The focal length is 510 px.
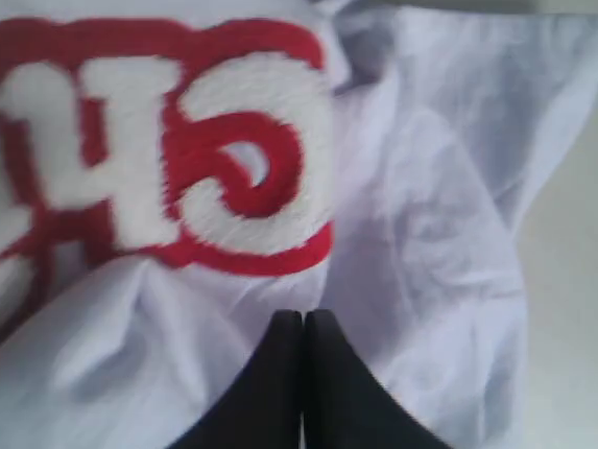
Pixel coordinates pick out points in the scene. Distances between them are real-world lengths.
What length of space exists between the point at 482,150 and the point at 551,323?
8.8 cm

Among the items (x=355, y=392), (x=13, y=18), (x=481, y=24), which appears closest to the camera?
(x=355, y=392)

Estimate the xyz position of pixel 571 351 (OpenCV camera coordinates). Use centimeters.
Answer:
(12.9, 6.0, 24.8)

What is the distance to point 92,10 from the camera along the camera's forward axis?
17.6 cm

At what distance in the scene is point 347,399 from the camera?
0.080 metres

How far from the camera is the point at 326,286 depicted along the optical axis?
208 mm

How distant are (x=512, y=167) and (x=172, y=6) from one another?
159 millimetres

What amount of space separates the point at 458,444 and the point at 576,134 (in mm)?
151

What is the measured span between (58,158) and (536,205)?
0.666ft

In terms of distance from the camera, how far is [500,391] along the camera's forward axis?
0.227 meters

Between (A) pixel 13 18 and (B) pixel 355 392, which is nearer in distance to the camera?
(B) pixel 355 392

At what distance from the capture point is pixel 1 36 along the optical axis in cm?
16.9

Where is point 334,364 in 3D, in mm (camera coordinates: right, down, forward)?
(6, 24, 91)

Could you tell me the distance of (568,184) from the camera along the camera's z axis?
245 mm

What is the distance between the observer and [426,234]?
0.208 metres

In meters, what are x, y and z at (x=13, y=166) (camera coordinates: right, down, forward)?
(-0.095, -0.019, 0.172)

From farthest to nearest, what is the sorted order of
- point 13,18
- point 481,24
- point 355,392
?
point 481,24 > point 13,18 > point 355,392

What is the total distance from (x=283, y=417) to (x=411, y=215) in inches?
5.69

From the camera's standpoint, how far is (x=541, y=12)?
0.238 metres

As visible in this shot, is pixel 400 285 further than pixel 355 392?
Yes

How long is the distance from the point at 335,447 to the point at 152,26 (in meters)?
0.161

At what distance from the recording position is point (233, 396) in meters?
0.081

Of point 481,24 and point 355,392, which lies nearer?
point 355,392
